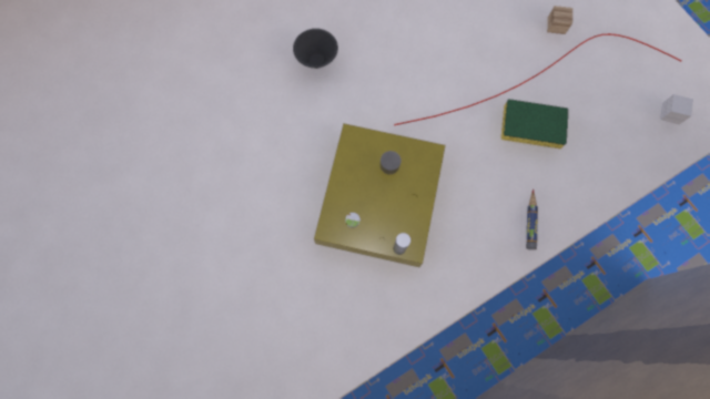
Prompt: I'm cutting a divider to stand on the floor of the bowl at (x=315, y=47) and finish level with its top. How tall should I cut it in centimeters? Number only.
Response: 4.1

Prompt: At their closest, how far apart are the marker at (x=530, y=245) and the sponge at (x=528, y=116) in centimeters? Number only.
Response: 8.7

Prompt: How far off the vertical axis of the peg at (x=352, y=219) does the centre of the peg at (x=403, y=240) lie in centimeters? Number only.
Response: 9.0

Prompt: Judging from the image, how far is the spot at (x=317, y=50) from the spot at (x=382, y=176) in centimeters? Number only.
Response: 29.3

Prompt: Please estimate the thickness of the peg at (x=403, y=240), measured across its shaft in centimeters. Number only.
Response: 2.2

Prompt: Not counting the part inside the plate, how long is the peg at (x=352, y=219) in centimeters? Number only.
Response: 1.2

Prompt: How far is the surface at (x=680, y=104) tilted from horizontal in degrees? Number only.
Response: 0

